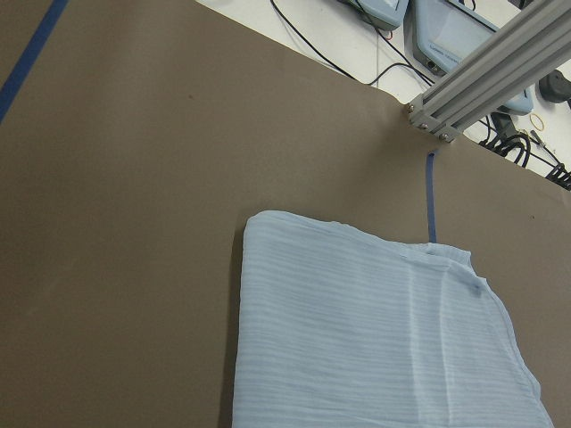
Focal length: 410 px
### Could you tell me how far apart the surface at column 350, row 277 and the surface at column 491, row 180 really are? I need it in centimetres. No need to be exact.
28 centimeters

### Would the surface at column 245, row 196 be more than 15 centimeters from the camera in this shot?
yes

### Please report the distance between the lens and the surface at column 8, row 29. I need it in centimetres. No need to be exact.
31 centimeters

### Is the surface at column 492, row 289 farther from the camera than the surface at column 345, row 341, or is it the other way around?
the surface at column 492, row 289

### Is the surface at column 491, row 180 more remote from the camera than the surface at column 459, row 377?
yes

